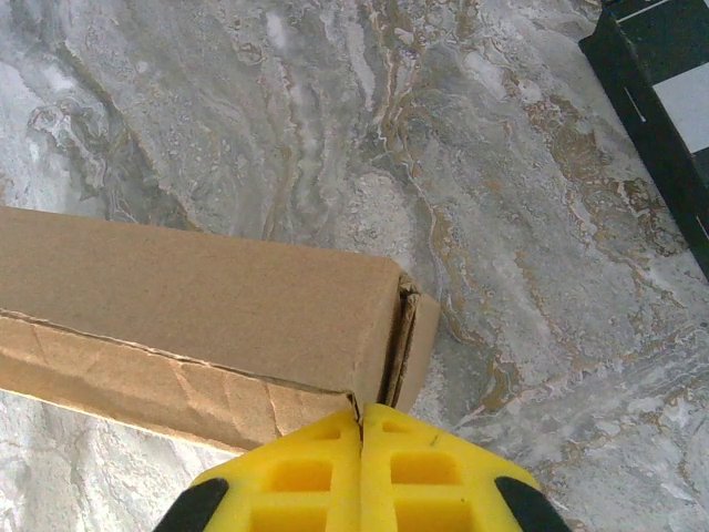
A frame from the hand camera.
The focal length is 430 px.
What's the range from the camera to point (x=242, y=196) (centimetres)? 30.5
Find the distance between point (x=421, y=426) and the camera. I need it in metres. 0.081
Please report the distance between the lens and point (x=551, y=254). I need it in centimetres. 25.4
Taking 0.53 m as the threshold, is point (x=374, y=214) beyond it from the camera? No.
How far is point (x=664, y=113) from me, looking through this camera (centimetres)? 21.4
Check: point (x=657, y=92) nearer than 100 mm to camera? No.
